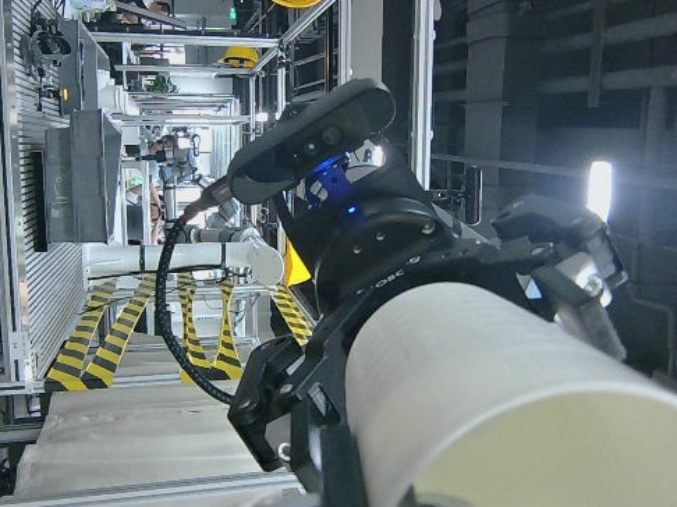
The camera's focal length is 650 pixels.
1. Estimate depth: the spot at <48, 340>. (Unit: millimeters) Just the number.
2052
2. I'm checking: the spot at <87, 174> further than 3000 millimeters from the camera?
no
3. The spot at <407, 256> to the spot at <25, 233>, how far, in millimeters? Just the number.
1768
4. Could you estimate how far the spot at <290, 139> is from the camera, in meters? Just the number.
0.296
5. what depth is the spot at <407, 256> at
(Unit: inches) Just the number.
11.3
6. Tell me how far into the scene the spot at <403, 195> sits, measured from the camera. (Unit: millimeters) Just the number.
313
